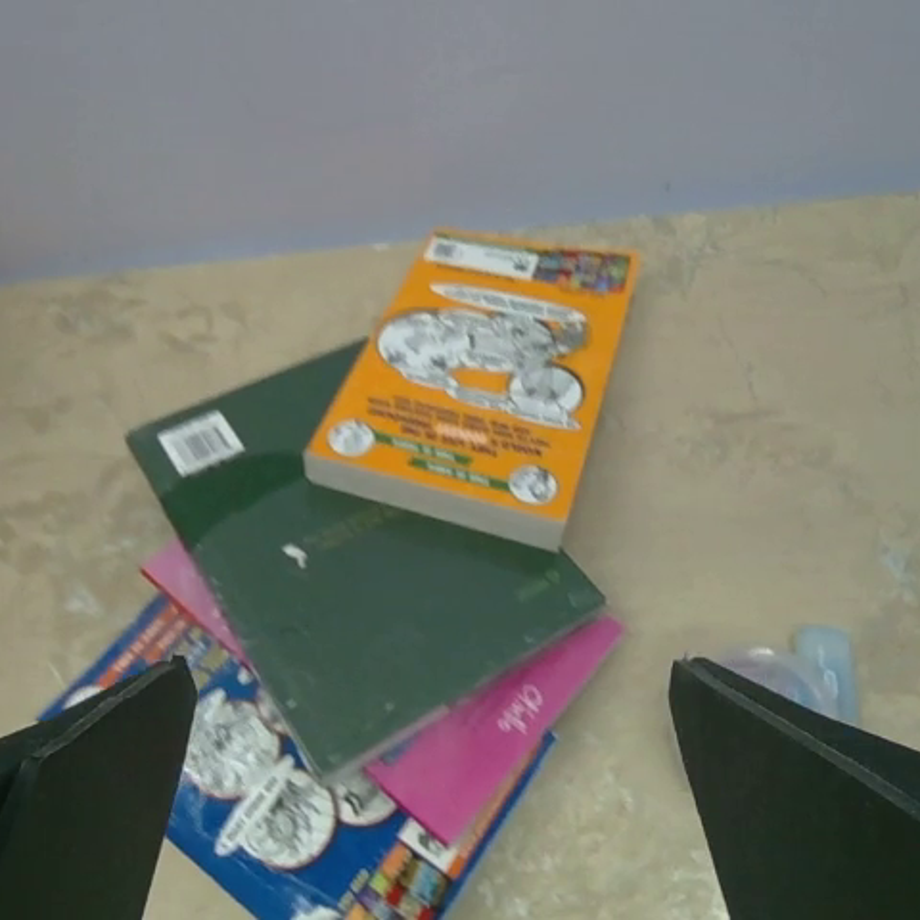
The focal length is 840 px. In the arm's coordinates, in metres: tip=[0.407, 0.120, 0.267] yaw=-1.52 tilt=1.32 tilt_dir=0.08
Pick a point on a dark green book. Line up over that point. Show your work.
Dark green book: pixel (386, 604)
Where the gripper would land: (508, 873)
Offset right in the image ≈ -0.047 m
Offset up in the image ≈ 0.107 m
Image right, in the arm's axes = (cos(yaw), sin(yaw)) = (cos(-1.52), sin(-1.52)) = (0.051, -0.999)
Image up, in the arm's axes = (-sin(yaw), cos(yaw)) = (0.999, 0.051)
Move = offset right * image right + offset up * image up = -0.047 * (0.051, -0.999) + 0.107 * (0.999, 0.051) = (0.104, 0.052) m
New position = tip + move = (0.407, 0.120) + (0.104, 0.052) = (0.511, 0.172) m
Length of the move = sqrt(0.104^2 + 0.052^2) = 0.116 m
Lined up to begin with (within 0.02 m)? 0.116 >= 0.02, so no
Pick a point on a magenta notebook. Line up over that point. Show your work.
Magenta notebook: pixel (443, 775)
Where the gripper would land: (508, 873)
Offset right in the image ≈ -0.023 m
Offset up in the image ≈ 0.033 m
Image right, in the arm's axes = (cos(yaw), sin(yaw)) = (cos(-1.52), sin(-1.52)) = (0.051, -0.999)
Image up, in the arm's axes = (-sin(yaw), cos(yaw)) = (0.999, 0.051)
Move = offset right * image right + offset up * image up = -0.023 * (0.051, -0.999) + 0.033 * (0.999, 0.051) = (0.032, 0.025) m
New position = tip + move = (0.407, 0.120) + (0.032, 0.025) = (0.439, 0.145) m
Length of the move = sqrt(0.032^2 + 0.025^2) = 0.041 m
Lined up to begin with (within 0.02 m)? 0.041 >= 0.02, so no
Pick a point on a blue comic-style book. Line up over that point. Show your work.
Blue comic-style book: pixel (313, 851)
Where the gripper would land: (508, 873)
Offset right in the image ≈ -0.078 m
Offset up in the image ≈ 0.007 m
Image right, in the arm's axes = (cos(yaw), sin(yaw)) = (cos(-1.52), sin(-1.52)) = (0.051, -0.999)
Image up, in the arm's axes = (-sin(yaw), cos(yaw)) = (0.999, 0.051)
Move = offset right * image right + offset up * image up = -0.078 * (0.051, -0.999) + 0.007 * (0.999, 0.051) = (0.003, 0.078) m
New position = tip + move = (0.407, 0.120) + (0.003, 0.078) = (0.410, 0.198) m
Length of the move = sqrt(0.003^2 + 0.078^2) = 0.078 m
Lined up to begin with (within 0.02 m)? 0.078 >= 0.02, so no
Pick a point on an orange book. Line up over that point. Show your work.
Orange book: pixel (455, 432)
Where the gripper would land: (508, 873)
Offset right in the image ≈ -0.012 m
Offset up in the image ≈ 0.193 m
Image right, in the arm's axes = (cos(yaw), sin(yaw)) = (cos(-1.52), sin(-1.52)) = (0.051, -0.999)
Image up, in the arm's axes = (-sin(yaw), cos(yaw)) = (0.999, 0.051)
Move = offset right * image right + offset up * image up = -0.012 * (0.051, -0.999) + 0.193 * (0.999, 0.051) = (0.192, 0.022) m
New position = tip + move = (0.407, 0.120) + (0.192, 0.022) = (0.599, 0.142) m
Length of the move = sqrt(0.192^2 + 0.022^2) = 0.193 m
Lined up to begin with (within 0.02 m)? 0.193 >= 0.02, so no
